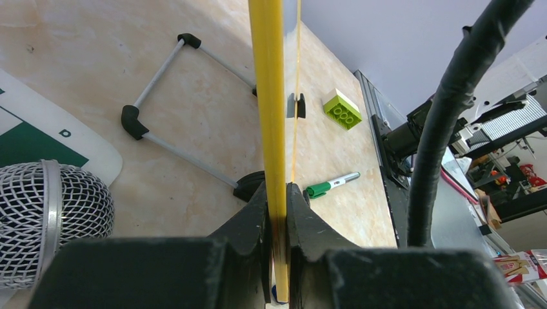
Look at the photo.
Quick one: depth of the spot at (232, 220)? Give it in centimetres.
~9.5 cm
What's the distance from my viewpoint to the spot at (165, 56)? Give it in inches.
~10.3 in
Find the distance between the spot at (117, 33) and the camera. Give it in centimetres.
~23.5 cm
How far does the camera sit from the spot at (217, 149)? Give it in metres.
~0.247 m
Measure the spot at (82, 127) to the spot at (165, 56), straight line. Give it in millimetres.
~117 mm
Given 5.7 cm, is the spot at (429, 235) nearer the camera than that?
no
